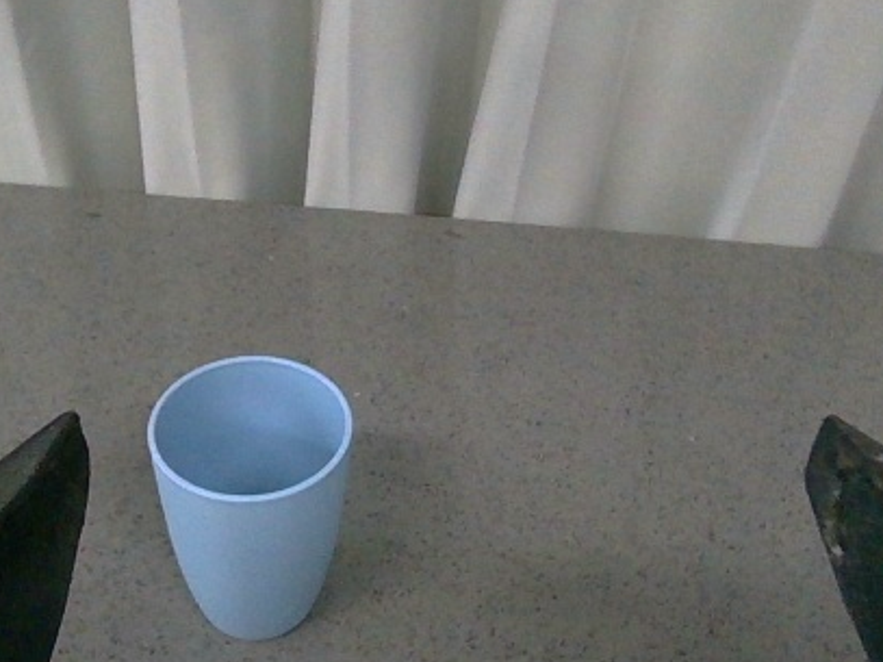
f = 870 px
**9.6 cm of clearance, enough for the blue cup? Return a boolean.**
true

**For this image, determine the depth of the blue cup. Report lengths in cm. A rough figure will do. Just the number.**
38

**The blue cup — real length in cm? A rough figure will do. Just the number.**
12

